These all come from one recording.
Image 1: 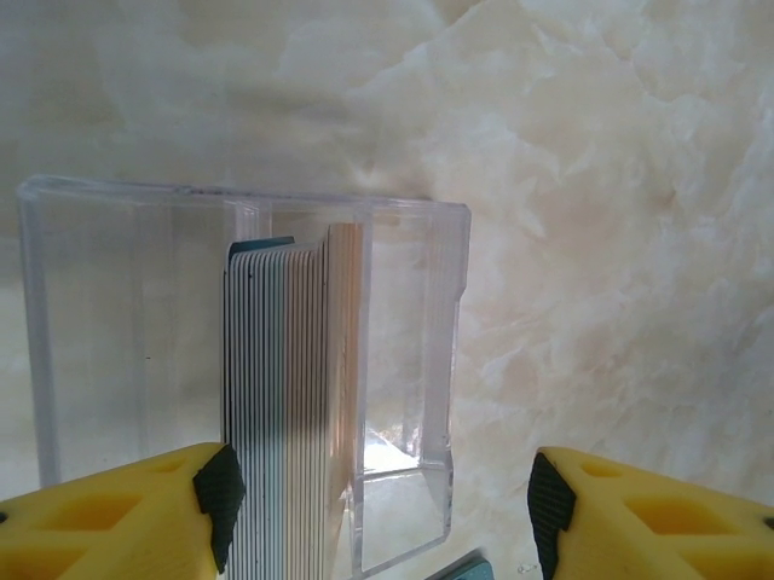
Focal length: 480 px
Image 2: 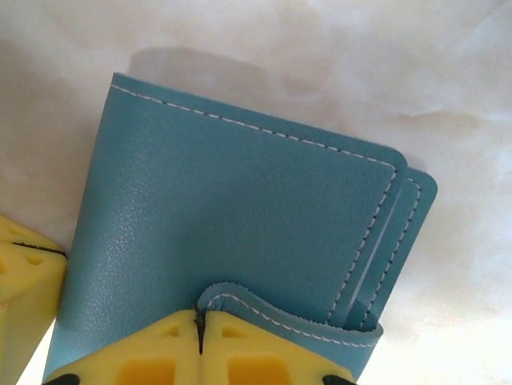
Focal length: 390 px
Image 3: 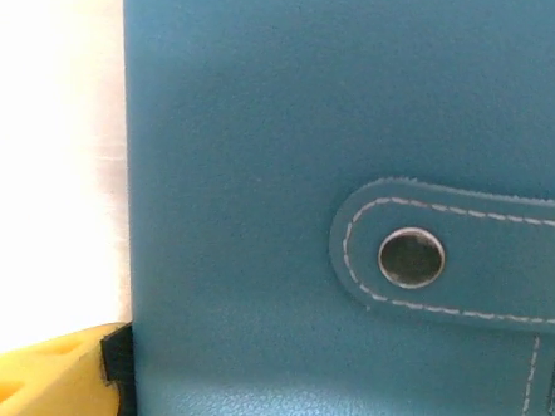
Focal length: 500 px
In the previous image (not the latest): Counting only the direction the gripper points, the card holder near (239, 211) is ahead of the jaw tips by 1.0 cm.
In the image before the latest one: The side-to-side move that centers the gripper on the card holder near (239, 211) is 0.9 cm right.
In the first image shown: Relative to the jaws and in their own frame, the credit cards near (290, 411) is 1.8 cm left, 1.0 cm up and 0.5 cm forward.
